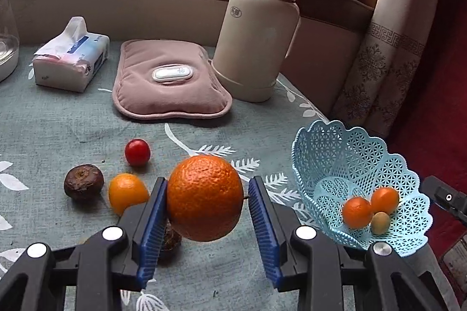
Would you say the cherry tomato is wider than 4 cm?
no

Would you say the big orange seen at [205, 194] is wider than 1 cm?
yes

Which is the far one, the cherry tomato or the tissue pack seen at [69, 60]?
the tissue pack

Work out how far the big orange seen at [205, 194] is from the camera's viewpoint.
10.0 cm

